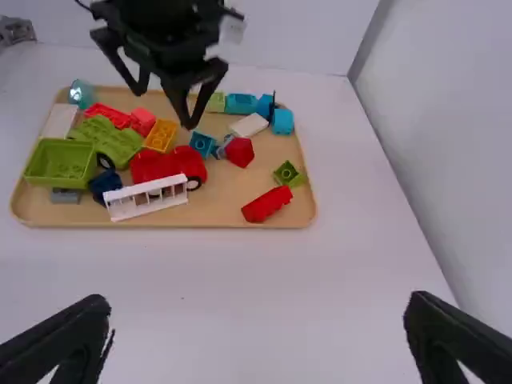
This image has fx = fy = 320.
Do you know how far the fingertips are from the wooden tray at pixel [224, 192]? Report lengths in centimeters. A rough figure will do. 35 centimeters.
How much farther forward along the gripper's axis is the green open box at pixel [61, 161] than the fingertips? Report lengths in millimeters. 302 millimeters.
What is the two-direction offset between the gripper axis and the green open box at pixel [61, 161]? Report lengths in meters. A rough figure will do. 0.25 meters left, then 0.06 meters down.
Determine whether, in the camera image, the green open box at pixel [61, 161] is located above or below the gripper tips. Above.
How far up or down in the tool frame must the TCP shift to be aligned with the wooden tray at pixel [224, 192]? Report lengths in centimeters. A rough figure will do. 11 centimeters down.
